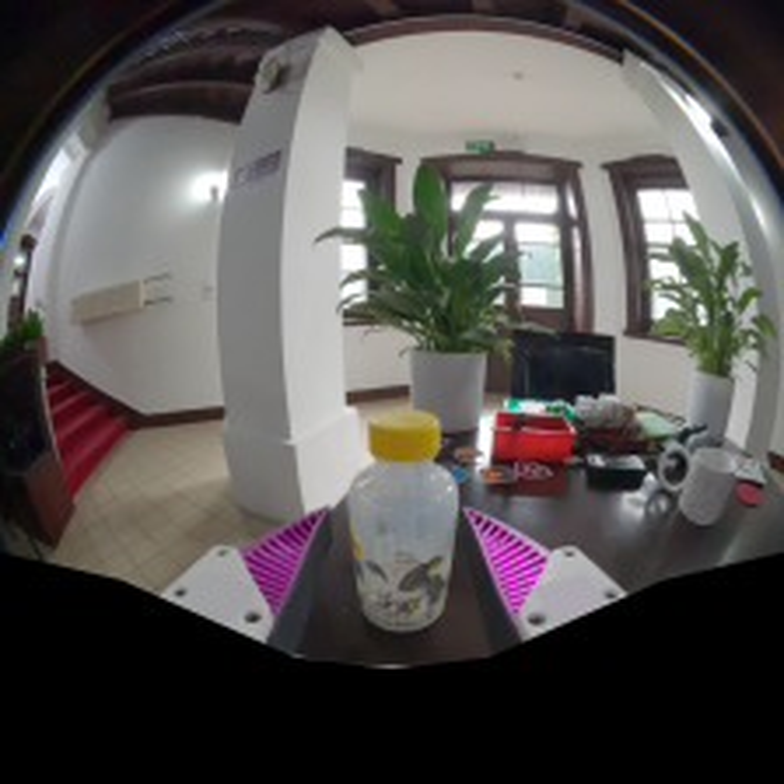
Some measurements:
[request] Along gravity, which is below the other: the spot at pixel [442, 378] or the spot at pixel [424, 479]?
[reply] the spot at pixel [442, 378]
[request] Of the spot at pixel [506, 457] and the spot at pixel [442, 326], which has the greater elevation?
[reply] the spot at pixel [442, 326]
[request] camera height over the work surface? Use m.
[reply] roughly 0.221 metres
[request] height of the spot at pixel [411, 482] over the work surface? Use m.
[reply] roughly 0.135 metres
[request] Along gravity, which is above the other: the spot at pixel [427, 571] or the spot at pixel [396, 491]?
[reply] the spot at pixel [396, 491]
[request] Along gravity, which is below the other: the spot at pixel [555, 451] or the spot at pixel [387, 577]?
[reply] the spot at pixel [555, 451]
